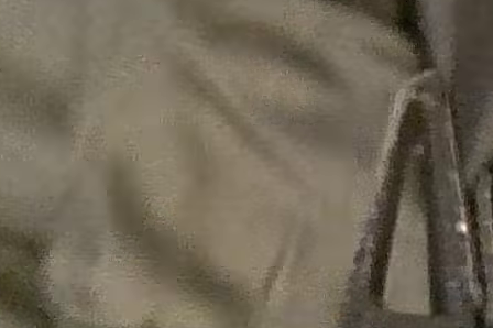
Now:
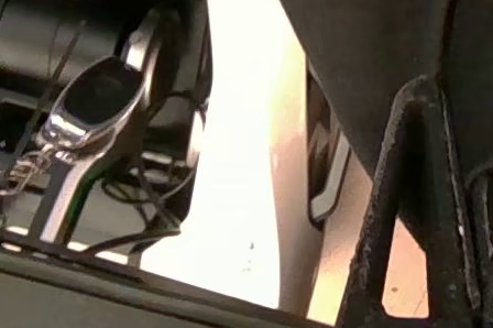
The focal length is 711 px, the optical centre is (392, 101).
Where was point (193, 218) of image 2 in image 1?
out of view
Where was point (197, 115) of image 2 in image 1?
out of view
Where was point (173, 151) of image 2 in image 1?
out of view
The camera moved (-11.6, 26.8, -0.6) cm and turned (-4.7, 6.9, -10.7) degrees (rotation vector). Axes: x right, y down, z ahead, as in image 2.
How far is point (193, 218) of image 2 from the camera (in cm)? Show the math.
Same point in image 1: out of view, so can't triangulate
Depth by eye ≈ 65.5 cm
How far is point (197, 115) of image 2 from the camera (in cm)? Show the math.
Same point in image 1: out of view, so can't triangulate
Depth by eye ≈ 63.8 cm
